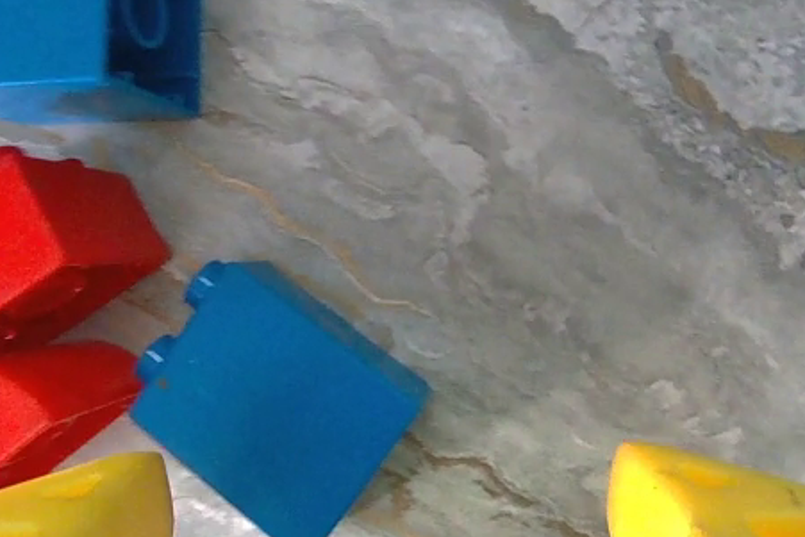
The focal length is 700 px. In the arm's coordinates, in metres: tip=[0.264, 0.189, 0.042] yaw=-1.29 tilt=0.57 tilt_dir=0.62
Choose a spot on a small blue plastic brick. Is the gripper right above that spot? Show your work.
Small blue plastic brick: at (270, 396)
Where the gripper would land: (422, 438)
Offset right in the picture ~ -0.021 m
Offset up in the picture ~ 0.009 m
Picture right, in the arm's axes = (cos(yaw), sin(yaw)) = (cos(-1.29), sin(-1.29)) = (0.277, -0.961)
Picture up, in the arm's axes = (-sin(yaw), cos(yaw)) = (0.961, 0.277)
Move = offset right * picture right + offset up * picture up = -0.021 * (0.277, -0.961) + 0.009 * (0.961, 0.277) = (0.003, 0.023) m
New position = tip + move = (0.264, 0.189) + (0.003, 0.023) = (0.267, 0.212) m
Distance to move = sqrt(0.003**2 + 0.023**2) = 0.023 m
Lined up (within 0.02 m)? 0.023 >= 0.02, so no
